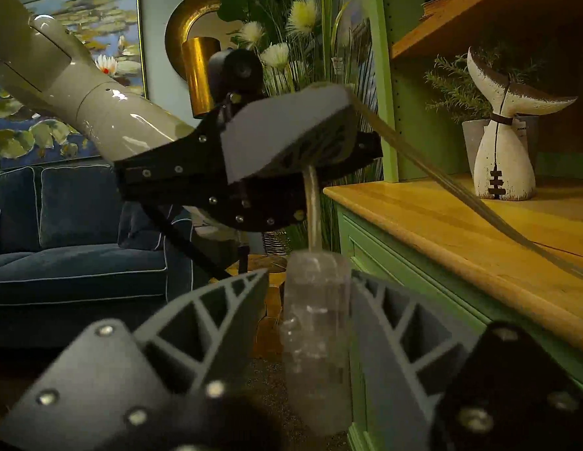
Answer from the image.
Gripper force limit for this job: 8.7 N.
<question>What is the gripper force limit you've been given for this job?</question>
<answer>The gripper force limit is 8.7 N.</answer>
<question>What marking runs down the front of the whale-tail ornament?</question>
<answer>It has a dark vertical line with short crossbars near the bottom, like stitching.</answer>
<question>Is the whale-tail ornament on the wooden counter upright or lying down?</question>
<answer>Upright</answer>
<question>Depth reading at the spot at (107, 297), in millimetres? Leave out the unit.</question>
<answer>1348</answer>
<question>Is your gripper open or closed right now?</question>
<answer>My gripper is partly open, with its two fingers apart on either side of a clear object.</answer>
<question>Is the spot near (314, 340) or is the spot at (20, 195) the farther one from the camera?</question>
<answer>spot at (20, 195)</answer>
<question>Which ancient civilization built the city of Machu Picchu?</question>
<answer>Machu Picchu was built by the Inca civilization in the 15th century.</answer>
